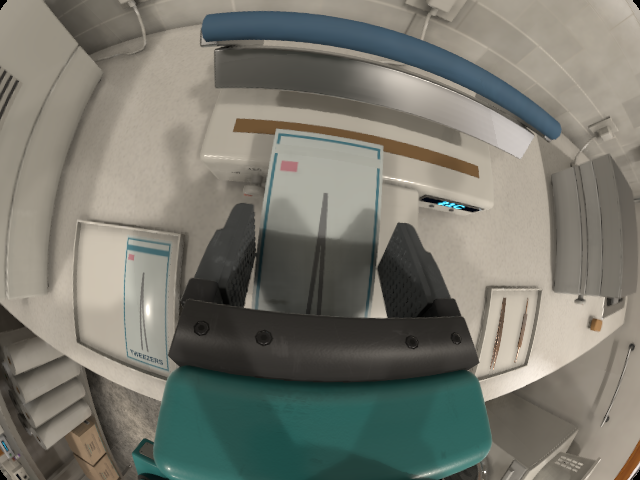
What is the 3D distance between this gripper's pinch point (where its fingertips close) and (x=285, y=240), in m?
0.023

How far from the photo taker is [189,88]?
10.20 inches

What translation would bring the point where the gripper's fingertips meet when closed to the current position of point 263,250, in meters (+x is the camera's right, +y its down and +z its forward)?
(-0.035, 0.007, 0.008)

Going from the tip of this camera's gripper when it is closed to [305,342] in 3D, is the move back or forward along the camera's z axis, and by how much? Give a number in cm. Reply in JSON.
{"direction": "back", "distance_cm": 7.2}

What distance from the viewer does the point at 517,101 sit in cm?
9.6

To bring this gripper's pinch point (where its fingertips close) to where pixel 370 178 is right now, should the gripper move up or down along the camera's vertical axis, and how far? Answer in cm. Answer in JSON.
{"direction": "up", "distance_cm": 4.0}

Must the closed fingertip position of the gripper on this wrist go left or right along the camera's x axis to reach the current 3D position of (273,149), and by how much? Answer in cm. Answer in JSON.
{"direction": "left", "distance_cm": 3.2}

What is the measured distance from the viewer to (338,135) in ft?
0.661

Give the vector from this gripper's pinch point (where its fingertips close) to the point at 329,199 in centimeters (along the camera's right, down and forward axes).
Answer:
(0.4, -2.4, 1.2)

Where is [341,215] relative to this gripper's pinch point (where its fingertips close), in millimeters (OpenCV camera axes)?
(12, -15, 12)

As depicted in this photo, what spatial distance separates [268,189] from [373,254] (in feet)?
0.254

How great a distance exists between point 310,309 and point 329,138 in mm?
111

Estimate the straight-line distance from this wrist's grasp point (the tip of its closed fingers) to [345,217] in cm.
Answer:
2.3

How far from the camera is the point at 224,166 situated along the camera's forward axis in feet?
0.661

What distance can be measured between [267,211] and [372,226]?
0.066 meters

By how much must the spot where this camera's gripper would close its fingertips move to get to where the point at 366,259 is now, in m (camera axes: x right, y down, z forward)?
(0.027, 0.012, 0.015)

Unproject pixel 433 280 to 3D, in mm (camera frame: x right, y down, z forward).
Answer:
(49, 17, 93)

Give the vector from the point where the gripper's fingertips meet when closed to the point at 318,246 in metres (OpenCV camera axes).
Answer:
(-0.002, 0.004, 0.008)

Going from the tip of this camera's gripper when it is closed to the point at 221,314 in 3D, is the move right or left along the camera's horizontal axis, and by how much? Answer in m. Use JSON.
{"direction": "left", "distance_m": 0.029}

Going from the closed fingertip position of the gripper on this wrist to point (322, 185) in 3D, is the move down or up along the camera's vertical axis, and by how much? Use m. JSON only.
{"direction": "up", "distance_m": 0.033}
